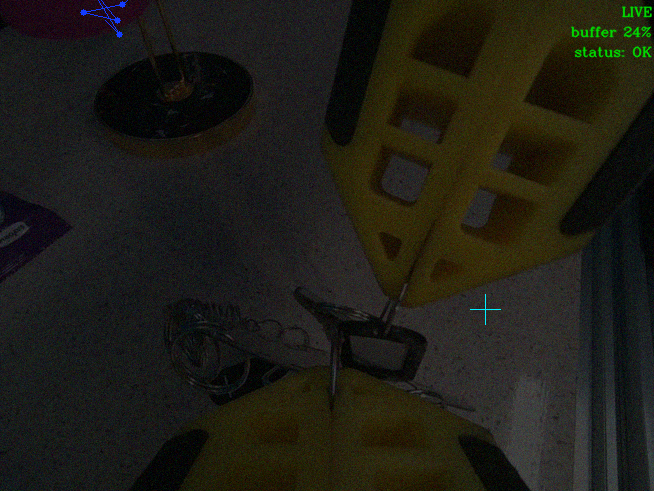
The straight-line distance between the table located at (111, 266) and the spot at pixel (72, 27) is 158 mm.
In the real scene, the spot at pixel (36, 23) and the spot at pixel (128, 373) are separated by 203 mm, point to point.
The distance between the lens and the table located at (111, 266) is 295 mm.
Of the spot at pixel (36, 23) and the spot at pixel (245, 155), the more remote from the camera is the spot at pixel (245, 155).
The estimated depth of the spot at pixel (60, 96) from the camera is 420 mm.
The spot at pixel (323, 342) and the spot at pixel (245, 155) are 195 mm apart.
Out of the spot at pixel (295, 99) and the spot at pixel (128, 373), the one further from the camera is the spot at pixel (295, 99).
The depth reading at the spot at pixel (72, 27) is 213 mm.
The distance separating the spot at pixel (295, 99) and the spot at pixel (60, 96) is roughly 251 mm.
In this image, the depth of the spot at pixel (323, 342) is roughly 262 mm.
